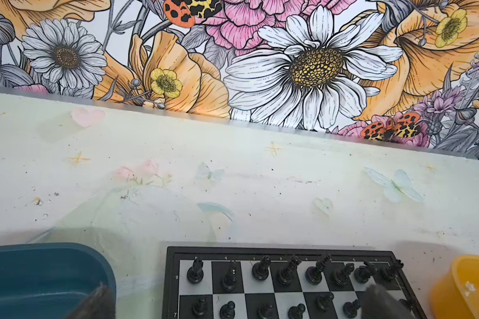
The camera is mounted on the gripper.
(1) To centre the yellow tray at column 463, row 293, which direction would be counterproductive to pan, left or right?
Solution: Left
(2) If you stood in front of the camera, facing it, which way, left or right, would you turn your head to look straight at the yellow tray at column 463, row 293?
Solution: Left
